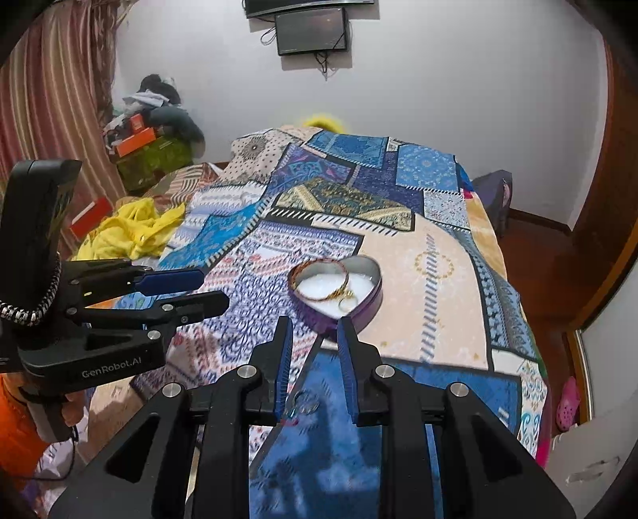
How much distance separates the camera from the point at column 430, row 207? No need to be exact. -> 0.57 metres
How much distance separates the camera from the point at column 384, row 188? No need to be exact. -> 0.63 metres
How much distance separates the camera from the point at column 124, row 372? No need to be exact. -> 0.08 metres
